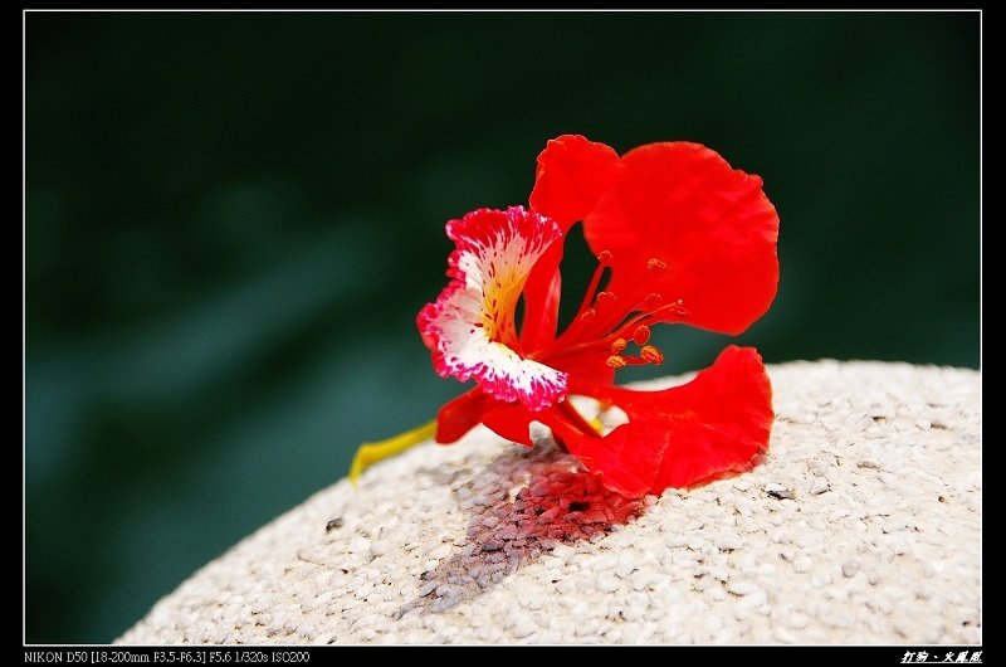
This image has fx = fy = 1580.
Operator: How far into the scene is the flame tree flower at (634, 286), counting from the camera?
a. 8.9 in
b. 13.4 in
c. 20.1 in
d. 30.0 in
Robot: b.
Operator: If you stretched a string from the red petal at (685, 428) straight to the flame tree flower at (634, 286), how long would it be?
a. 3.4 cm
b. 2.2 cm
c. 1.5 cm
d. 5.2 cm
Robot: a.
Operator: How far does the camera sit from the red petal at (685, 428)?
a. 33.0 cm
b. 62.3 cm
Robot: a.
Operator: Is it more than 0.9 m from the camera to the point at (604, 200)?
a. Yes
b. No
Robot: b.
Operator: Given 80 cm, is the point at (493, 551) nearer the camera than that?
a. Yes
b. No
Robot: a.
